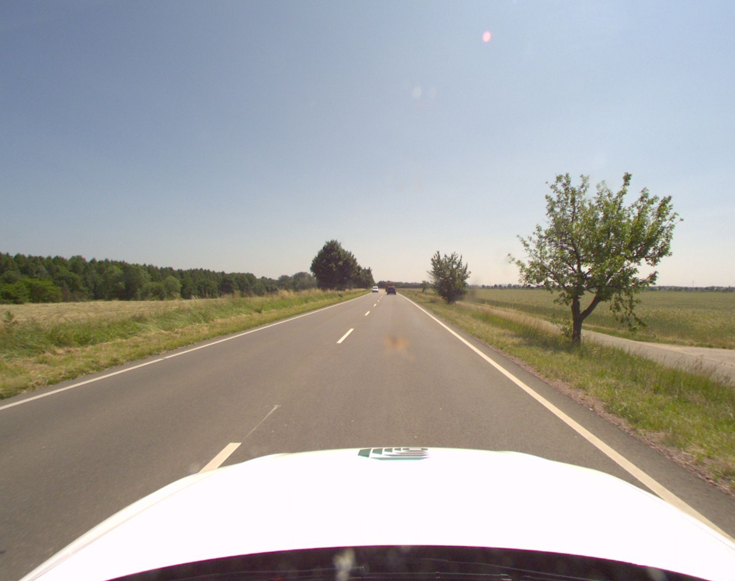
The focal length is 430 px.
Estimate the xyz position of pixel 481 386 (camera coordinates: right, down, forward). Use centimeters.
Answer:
(177, 145, 654)

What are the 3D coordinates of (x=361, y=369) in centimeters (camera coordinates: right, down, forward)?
(-9, 147, 808)

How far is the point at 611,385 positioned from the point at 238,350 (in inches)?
333

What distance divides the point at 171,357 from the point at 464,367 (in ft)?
21.7

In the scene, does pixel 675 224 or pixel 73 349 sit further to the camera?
pixel 675 224

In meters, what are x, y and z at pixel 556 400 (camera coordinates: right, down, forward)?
(2.50, 1.44, 5.56)

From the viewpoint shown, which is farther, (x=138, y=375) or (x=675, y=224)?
(x=675, y=224)

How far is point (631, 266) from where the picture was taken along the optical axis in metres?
13.3

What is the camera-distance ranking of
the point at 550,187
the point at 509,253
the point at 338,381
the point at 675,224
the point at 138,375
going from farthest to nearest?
the point at 509,253, the point at 550,187, the point at 675,224, the point at 138,375, the point at 338,381

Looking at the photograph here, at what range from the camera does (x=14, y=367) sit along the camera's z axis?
8.71 meters

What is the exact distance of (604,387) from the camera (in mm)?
6485

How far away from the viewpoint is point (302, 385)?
6.94m

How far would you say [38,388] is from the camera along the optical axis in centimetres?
717

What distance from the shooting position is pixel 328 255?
215ft

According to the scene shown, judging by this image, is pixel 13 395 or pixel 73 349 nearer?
pixel 13 395

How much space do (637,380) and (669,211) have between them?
703 centimetres

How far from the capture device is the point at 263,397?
616 centimetres

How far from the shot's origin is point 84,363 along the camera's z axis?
28.7 feet

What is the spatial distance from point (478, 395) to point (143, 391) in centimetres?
502

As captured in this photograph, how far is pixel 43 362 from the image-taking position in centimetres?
914

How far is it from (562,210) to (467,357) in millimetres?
6157

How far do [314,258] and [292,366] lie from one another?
59.0 m

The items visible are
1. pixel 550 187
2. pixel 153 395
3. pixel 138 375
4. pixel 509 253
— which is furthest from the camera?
pixel 509 253
